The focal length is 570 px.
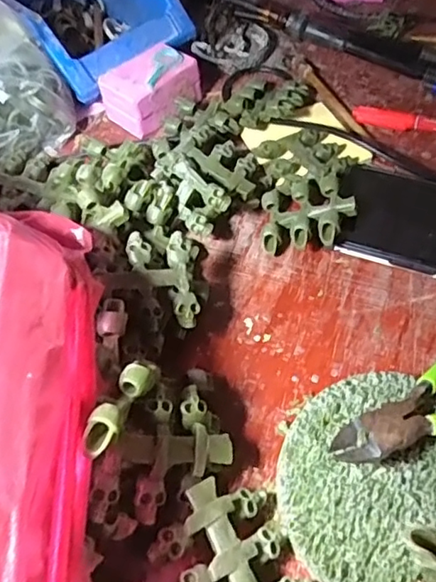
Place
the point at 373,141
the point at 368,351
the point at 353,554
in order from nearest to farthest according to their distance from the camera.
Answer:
the point at 353,554 → the point at 368,351 → the point at 373,141

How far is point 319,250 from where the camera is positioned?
0.36m

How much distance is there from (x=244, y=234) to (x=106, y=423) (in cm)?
19.1

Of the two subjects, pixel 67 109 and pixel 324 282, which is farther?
pixel 67 109

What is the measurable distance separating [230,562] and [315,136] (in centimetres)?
29.5

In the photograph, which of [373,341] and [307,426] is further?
[373,341]

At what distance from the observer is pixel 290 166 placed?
39.7cm

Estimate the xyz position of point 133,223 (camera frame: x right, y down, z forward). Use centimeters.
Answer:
(-5.3, -4.4, 37.1)

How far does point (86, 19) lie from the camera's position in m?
0.52

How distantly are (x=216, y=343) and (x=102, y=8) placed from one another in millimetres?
379

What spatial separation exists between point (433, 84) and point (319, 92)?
9.5 centimetres

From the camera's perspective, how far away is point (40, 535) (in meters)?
0.21

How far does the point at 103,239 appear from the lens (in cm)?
31.9

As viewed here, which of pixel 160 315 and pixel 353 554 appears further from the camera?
pixel 160 315

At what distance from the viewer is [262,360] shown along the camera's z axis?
1.070ft

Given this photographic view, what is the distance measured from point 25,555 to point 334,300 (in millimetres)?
210

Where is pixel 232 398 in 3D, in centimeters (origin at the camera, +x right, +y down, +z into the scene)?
(0.9, 5.8, 31.3)

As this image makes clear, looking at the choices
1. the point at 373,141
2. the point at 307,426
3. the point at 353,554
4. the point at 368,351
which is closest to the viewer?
the point at 353,554

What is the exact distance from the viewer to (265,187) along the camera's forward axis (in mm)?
392

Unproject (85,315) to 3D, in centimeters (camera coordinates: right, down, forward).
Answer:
(-5.6, 1.0, 25.2)

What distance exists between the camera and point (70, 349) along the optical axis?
23.4 cm

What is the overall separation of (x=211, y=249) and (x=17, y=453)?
0.21 meters

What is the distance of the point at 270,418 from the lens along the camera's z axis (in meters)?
0.30
